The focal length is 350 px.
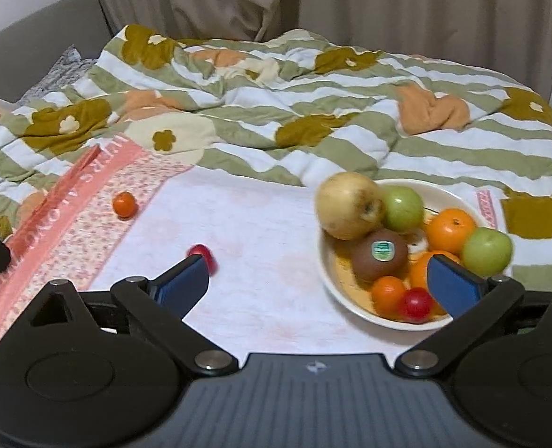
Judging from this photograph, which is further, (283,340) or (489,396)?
(283,340)

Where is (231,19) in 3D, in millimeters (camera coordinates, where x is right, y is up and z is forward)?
(-211, 855, 1307)

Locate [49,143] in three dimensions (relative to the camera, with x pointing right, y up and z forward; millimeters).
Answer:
(-743, 228, 944)

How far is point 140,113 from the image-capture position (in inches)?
38.06

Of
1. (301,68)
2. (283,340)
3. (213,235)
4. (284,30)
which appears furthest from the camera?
(284,30)

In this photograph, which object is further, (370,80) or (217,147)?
(370,80)

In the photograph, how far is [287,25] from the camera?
132.8cm

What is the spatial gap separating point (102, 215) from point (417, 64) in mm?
1115

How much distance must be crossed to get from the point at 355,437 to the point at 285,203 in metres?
0.414

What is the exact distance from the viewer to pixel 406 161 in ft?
2.535

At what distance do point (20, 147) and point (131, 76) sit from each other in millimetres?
469

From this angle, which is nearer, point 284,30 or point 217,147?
point 217,147

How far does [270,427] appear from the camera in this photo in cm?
4.6

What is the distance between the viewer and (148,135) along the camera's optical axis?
885 mm

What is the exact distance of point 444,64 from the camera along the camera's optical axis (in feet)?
3.540

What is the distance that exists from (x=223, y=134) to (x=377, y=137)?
0.385 metres

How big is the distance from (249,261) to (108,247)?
0.650ft

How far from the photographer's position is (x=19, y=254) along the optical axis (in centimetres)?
42.4

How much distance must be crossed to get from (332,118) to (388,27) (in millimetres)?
682

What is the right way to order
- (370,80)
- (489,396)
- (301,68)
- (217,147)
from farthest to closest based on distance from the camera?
1. (301,68)
2. (370,80)
3. (217,147)
4. (489,396)

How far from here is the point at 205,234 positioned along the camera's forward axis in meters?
0.434

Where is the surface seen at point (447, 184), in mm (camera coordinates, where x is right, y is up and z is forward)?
(358, 76, 673)

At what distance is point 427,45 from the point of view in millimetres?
1187
